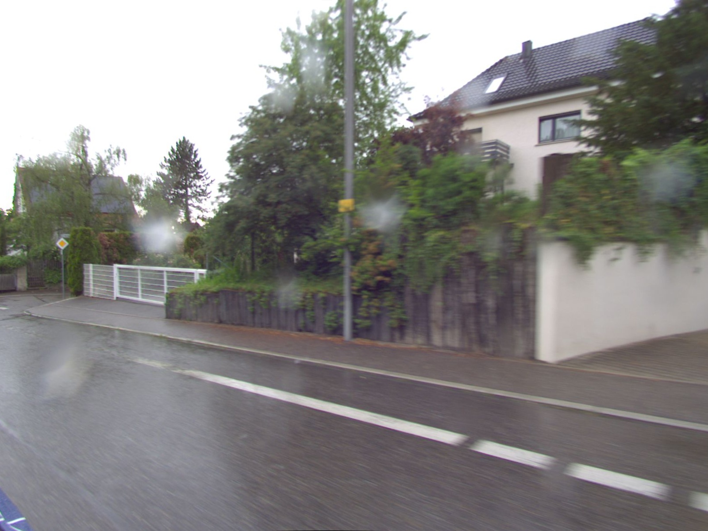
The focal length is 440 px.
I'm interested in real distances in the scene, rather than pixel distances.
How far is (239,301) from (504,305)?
6168mm

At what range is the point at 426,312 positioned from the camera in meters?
7.18

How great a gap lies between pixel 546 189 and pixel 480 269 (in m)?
2.19

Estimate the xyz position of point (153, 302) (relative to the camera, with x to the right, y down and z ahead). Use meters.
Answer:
(-7.22, 1.29, 15.54)

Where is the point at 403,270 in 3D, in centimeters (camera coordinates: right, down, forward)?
(81, 7, 738)

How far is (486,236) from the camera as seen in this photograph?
21.7 feet

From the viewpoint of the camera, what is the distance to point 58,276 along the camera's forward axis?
29205 mm

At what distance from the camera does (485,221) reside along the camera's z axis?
6.85m

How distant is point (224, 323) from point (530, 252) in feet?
23.9

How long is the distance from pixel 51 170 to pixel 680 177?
3340cm

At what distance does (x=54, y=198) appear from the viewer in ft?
92.4

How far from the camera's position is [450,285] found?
6.84m

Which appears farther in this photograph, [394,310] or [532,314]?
[394,310]

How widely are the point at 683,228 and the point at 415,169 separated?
464 cm

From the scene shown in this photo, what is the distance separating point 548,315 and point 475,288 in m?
1.05

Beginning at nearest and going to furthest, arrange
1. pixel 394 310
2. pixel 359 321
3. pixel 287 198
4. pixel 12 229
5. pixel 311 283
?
pixel 394 310, pixel 359 321, pixel 287 198, pixel 311 283, pixel 12 229

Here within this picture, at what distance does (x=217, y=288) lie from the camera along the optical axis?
1127 centimetres

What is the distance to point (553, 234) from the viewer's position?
235 inches

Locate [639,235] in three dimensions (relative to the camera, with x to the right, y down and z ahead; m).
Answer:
(4.21, -0.43, 6.78)

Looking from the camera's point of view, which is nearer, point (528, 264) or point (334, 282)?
point (528, 264)

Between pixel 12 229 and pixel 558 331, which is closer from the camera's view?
pixel 558 331

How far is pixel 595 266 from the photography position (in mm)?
6218

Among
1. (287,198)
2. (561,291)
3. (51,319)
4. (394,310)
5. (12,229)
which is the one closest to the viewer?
(561,291)
